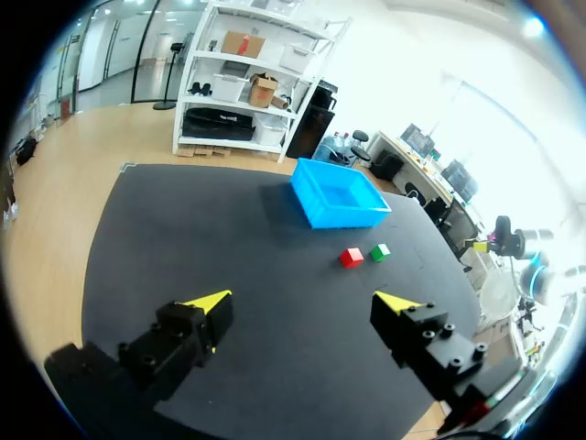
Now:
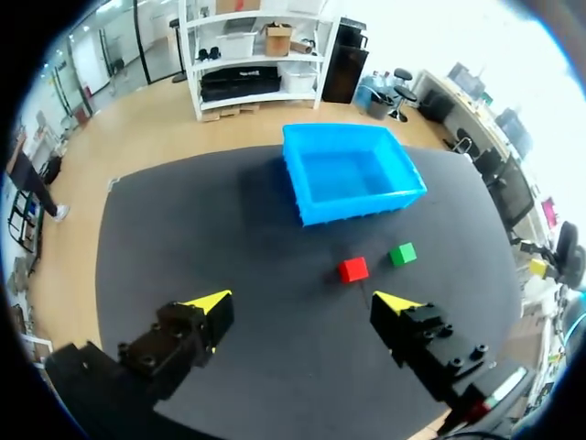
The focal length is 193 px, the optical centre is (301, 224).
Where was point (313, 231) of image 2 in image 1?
[315, 232]
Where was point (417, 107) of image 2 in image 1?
[369, 167]
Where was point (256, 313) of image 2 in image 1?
[288, 285]
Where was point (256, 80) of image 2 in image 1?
[233, 125]
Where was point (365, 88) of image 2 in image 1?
[326, 147]
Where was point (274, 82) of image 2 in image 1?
[248, 131]
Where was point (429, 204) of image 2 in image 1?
[392, 227]
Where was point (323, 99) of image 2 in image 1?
[287, 154]
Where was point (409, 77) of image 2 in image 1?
[366, 138]
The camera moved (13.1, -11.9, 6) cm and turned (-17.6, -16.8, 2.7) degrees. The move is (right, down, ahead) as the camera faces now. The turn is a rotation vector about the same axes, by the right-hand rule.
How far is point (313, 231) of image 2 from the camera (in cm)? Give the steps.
In image 1: (315, 232)
Lens distortion: small
Corrected for the turn = (315, 232) rotated by (17.6, 16.8, -2.7) degrees = (376, 167)
Disparity in y = 167 - 231 = -64 px
Pixels from centre = 167 - 224 = -57 px
Depth = (focal length * move down - pixels from centre * move ahead) / disparity = (193 * (-11.9) - (-57) * 6) / (-64) = (-2296.7 - (-342)) / (-64) = -1954.7 / (-64) = 30.5 cm
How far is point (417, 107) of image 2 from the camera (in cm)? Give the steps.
In image 1: (369, 167)
Lens distortion: too large to triangulate
Estimated depth ≈ 208.2 cm
